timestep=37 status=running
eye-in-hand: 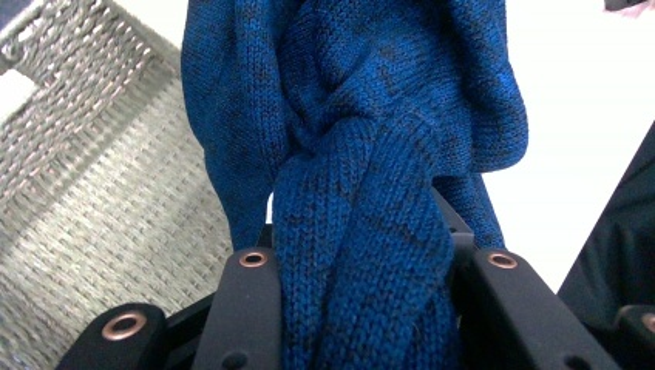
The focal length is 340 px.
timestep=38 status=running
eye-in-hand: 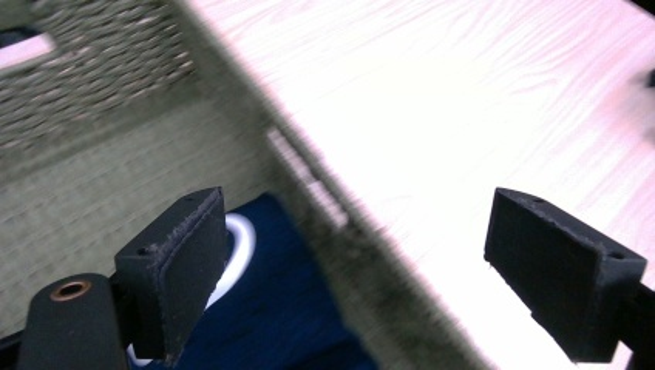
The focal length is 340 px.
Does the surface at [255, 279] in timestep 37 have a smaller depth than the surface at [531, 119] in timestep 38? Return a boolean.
true
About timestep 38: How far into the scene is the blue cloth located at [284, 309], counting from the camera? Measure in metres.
0.244
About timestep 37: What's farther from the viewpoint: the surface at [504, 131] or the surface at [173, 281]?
surface at [173, 281]
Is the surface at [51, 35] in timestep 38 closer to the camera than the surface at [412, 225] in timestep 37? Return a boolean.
false
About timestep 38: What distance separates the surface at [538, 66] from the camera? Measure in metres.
0.388
